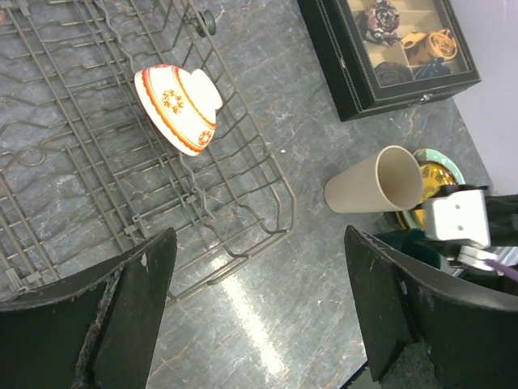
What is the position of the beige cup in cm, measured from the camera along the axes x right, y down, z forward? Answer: (19.2, -2.8, 46.4)
